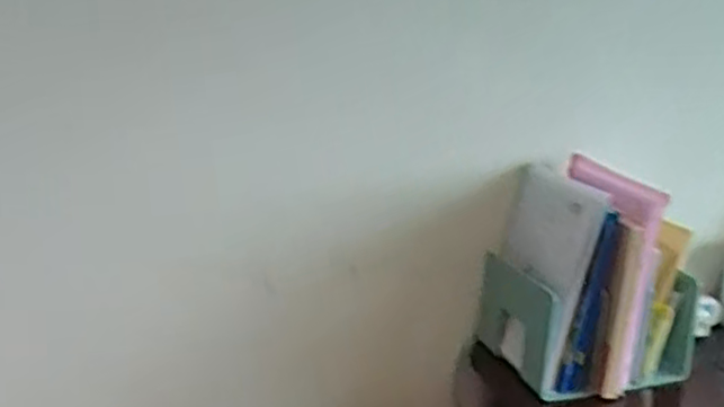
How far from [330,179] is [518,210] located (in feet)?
1.225

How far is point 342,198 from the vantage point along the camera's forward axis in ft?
3.479

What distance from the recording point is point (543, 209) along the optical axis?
1.126 m

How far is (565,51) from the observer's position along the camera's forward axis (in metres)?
1.028

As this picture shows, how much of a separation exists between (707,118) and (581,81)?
36.2cm

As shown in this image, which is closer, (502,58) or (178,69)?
(178,69)

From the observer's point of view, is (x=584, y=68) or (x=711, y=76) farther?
(x=711, y=76)

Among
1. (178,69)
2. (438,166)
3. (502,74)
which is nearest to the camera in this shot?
(178,69)

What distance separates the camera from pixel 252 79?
628 mm

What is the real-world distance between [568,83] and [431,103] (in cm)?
27.5

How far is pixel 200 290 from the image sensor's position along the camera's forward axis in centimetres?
105.1

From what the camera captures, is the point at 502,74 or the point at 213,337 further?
the point at 213,337

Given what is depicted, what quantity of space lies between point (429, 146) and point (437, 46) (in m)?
0.233

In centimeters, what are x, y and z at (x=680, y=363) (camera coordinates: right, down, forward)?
(49.4, 24.8, 113.6)

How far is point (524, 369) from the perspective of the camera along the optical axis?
109.5cm

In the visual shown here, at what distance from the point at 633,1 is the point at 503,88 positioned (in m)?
0.244

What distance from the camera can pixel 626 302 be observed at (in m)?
1.068

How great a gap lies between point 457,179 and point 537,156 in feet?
0.472

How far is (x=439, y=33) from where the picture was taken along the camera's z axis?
791mm

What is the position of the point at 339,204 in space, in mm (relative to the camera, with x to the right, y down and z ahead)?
(-33, 2, 1072)

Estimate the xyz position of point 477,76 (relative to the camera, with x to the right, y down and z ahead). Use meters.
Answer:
(0.145, -0.159, 0.926)

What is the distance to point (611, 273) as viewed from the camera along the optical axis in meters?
1.058

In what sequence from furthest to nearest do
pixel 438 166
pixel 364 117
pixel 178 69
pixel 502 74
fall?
pixel 438 166
pixel 502 74
pixel 364 117
pixel 178 69
